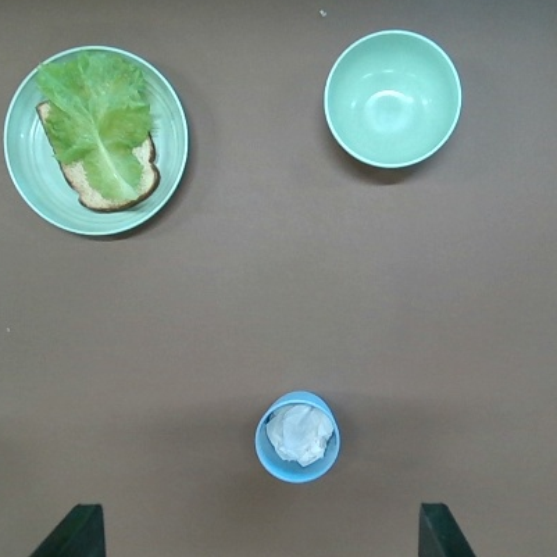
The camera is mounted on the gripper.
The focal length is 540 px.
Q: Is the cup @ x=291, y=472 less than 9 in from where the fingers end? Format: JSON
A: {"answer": false}
